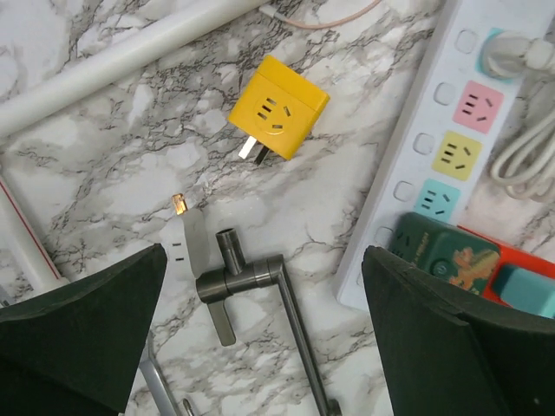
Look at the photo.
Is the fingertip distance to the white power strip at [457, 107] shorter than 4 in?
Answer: no
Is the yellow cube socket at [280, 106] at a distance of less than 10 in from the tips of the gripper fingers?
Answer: yes
